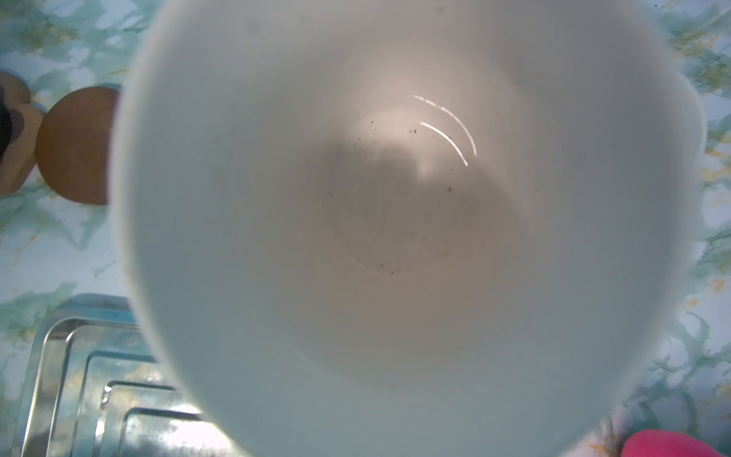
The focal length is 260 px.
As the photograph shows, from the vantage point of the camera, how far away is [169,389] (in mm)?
240

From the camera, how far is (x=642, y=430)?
0.223 metres

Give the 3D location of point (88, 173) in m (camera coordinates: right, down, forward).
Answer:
(-0.287, -0.044, 0.246)

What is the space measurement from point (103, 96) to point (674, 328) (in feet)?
1.978

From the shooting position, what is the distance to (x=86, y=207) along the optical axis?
0.831 ft

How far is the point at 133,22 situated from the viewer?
26.9cm

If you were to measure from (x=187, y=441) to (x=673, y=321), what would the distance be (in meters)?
0.478

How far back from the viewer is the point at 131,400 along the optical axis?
0.238 meters

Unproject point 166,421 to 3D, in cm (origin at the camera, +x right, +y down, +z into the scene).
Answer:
(-20.5, 17.3, 23.7)

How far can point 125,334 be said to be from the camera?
0.795 feet

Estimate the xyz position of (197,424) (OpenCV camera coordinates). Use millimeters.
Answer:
(-176, 177, 237)

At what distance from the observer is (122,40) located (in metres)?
0.267

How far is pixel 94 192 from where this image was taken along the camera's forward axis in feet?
0.803

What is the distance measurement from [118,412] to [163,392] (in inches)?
1.64

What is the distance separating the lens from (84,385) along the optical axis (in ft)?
0.783
